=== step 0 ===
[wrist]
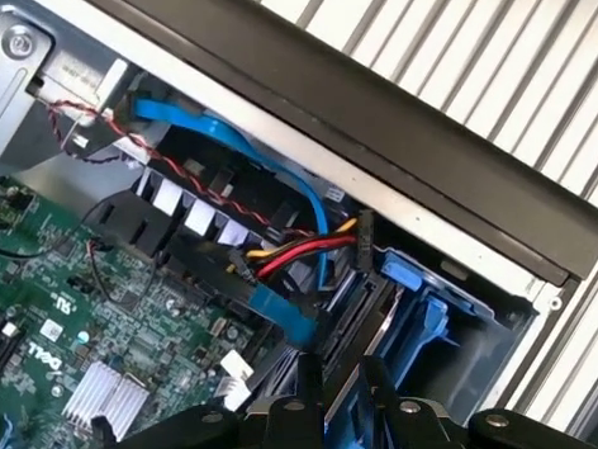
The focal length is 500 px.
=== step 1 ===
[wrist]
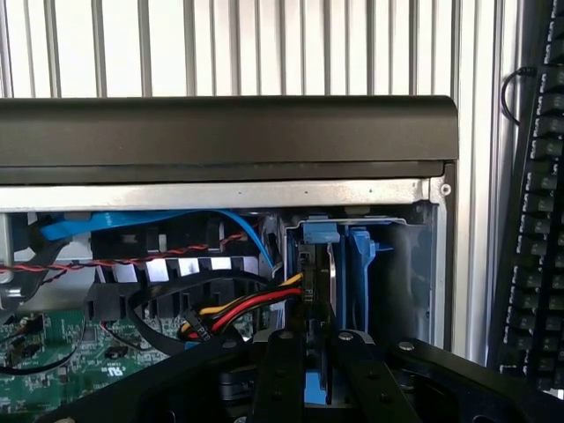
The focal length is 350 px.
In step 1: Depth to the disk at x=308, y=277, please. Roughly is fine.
Somewhere near 17 centimetres.
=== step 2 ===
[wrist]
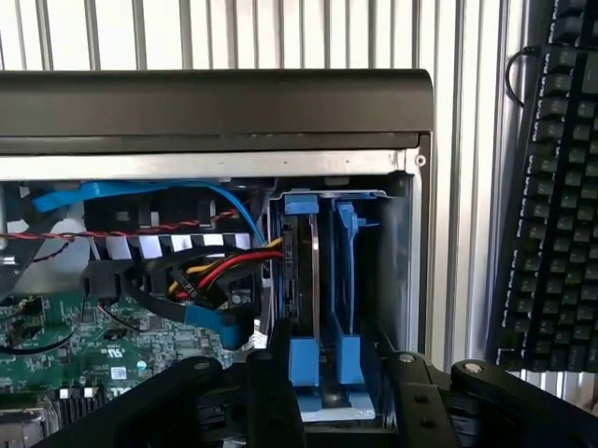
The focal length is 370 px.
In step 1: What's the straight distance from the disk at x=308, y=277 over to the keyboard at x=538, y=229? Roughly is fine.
Around 25 centimetres.
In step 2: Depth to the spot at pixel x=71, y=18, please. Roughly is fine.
Approximately 32 centimetres.
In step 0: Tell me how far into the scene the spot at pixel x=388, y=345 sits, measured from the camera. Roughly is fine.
24 centimetres, roughly.
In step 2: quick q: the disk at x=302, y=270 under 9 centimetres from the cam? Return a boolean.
false
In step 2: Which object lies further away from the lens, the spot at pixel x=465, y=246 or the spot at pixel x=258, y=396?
That's the spot at pixel x=465, y=246.
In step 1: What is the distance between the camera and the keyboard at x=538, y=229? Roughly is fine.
Around 30 centimetres.
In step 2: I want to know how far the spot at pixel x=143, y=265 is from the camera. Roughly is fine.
That's 25 centimetres.
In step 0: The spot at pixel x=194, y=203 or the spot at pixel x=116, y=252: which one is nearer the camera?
Should be the spot at pixel x=194, y=203.
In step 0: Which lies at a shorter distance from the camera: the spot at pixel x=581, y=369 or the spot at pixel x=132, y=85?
The spot at pixel x=132, y=85 is closer.
